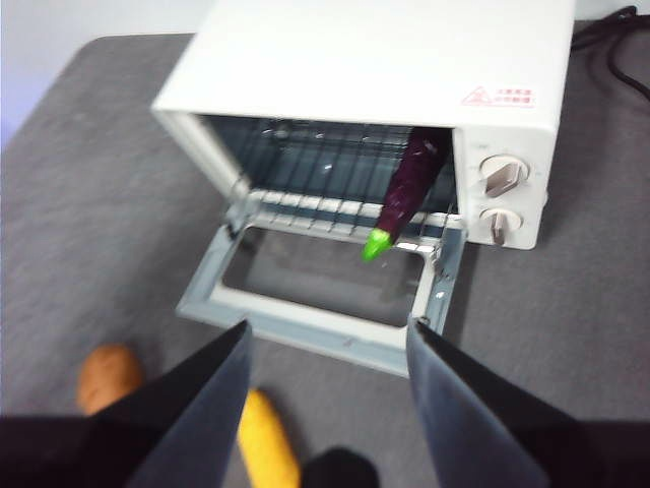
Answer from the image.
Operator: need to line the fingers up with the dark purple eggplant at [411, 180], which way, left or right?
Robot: right
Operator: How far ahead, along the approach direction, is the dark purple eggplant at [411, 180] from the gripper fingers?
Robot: 30.2 cm
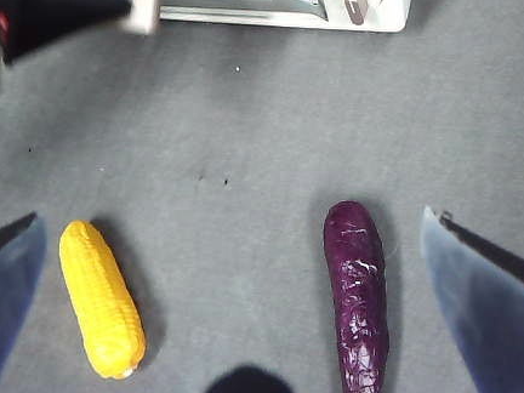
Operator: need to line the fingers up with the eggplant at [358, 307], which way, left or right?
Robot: right
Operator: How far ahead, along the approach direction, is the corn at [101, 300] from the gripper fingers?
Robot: 22.2 cm
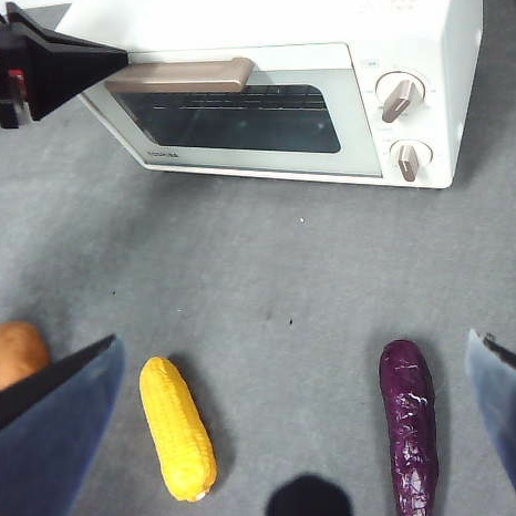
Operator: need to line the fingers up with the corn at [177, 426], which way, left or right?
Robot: left
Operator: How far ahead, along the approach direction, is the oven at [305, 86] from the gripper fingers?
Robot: 31.2 cm
